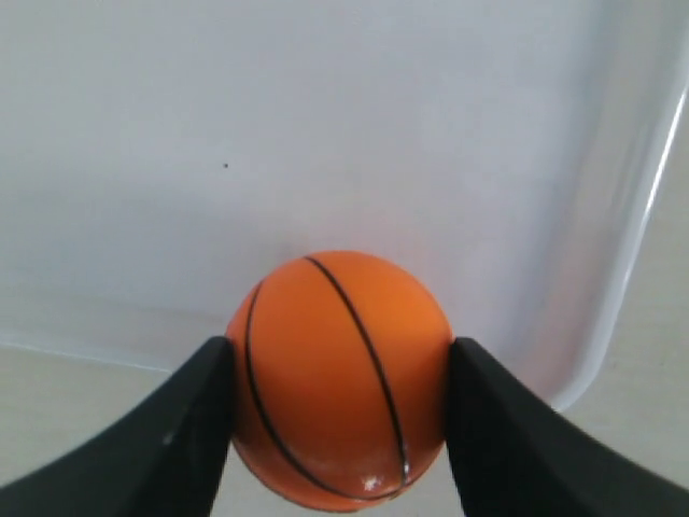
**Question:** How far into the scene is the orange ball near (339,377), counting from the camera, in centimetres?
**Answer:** 10.3 centimetres.

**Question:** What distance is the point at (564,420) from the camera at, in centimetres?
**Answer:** 8.5 centimetres.

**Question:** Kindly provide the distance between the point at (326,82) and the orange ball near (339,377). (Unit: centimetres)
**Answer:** 8.2 centimetres.

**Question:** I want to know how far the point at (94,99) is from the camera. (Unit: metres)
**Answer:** 0.154 metres.

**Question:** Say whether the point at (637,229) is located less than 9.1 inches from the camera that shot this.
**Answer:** Yes.

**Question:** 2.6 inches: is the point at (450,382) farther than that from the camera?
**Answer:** Yes.

